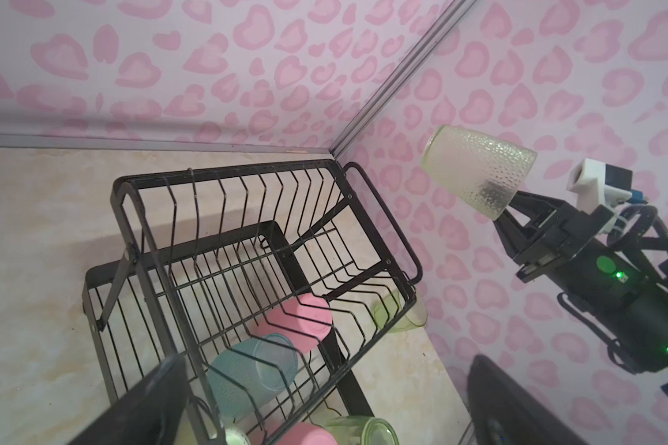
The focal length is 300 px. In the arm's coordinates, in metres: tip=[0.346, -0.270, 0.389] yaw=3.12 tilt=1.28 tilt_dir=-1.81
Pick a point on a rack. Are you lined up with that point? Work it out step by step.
Rack: pixel (239, 239)
Going straight down, the gripper lands at: (205, 424)
Gap right in the picture ~ 0.069 m
Gap up in the picture ~ 0.281 m
Picture right, in the arm's axes = (cos(yaw), sin(yaw)) = (cos(3.12), sin(3.12)) = (-1.000, 0.022)
Picture up, in the arm's axes = (-sin(yaw), cos(yaw)) = (-0.022, -1.000)
Move = gap right * picture right + gap up * picture up = 0.069 * (-1.000, 0.022) + 0.281 * (-0.022, -1.000) = (-0.075, -0.279) m
New position = tip + move = (0.346, -0.270) + (-0.075, -0.279) = (0.271, -0.549) m
Length of the move = sqrt((-0.075)**2 + (-0.279)**2) = 0.289 m
Lined up (within 0.02 m)? 0.289 >= 0.02, so no
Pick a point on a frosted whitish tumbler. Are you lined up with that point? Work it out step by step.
Frosted whitish tumbler: pixel (474, 163)
Going straight down, the gripper lands at: (205, 424)
Gap right in the picture ~ 0.181 m
Gap up in the picture ~ 0.203 m
Picture right, in the arm's axes = (cos(yaw), sin(yaw)) = (cos(3.12), sin(3.12)) = (-1.000, 0.022)
Picture up, in the arm's axes = (-sin(yaw), cos(yaw)) = (-0.022, -1.000)
Move = gap right * picture right + gap up * picture up = 0.181 * (-1.000, 0.022) + 0.203 * (-0.022, -1.000) = (-0.185, -0.199) m
New position = tip + move = (0.346, -0.270) + (-0.185, -0.199) = (0.161, -0.469) m
Length of the move = sqrt((-0.185)**2 + (-0.199)**2) = 0.272 m
Lined up (within 0.02 m)? 0.272 >= 0.02, so no
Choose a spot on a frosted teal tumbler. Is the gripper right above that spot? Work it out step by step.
Frosted teal tumbler: pixel (260, 362)
Going straight down, the gripper lands at: (205, 424)
Gap right in the picture ~ 0.087 m
Gap up in the picture ~ 0.074 m
Picture right, in the arm's axes = (cos(yaw), sin(yaw)) = (cos(3.12), sin(3.12)) = (-1.000, 0.022)
Picture up, in the arm's axes = (-sin(yaw), cos(yaw)) = (-0.022, -1.000)
Move = gap right * picture right + gap up * picture up = 0.087 * (-1.000, 0.022) + 0.074 * (-0.022, -1.000) = (-0.089, -0.072) m
New position = tip + move = (0.346, -0.270) + (-0.089, -0.072) = (0.257, -0.342) m
Length of the move = sqrt((-0.089)**2 + (-0.072)**2) = 0.114 m
Lined up (within 0.02 m)? 0.114 >= 0.02, so no
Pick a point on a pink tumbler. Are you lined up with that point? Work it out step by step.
Pink tumbler: pixel (304, 314)
Going straight down, the gripper lands at: (205, 424)
Gap right in the picture ~ 0.147 m
Gap up in the picture ~ 0.140 m
Picture right, in the arm's axes = (cos(yaw), sin(yaw)) = (cos(3.12), sin(3.12)) = (-1.000, 0.022)
Picture up, in the arm's axes = (-sin(yaw), cos(yaw)) = (-0.022, -1.000)
Move = gap right * picture right + gap up * picture up = 0.147 * (-1.000, 0.022) + 0.140 * (-0.022, -1.000) = (-0.150, -0.137) m
New position = tip + move = (0.346, -0.270) + (-0.150, -0.137) = (0.196, -0.407) m
Length of the move = sqrt((-0.150)**2 + (-0.137)**2) = 0.203 m
Lined up (within 0.02 m)? 0.203 >= 0.02, so no
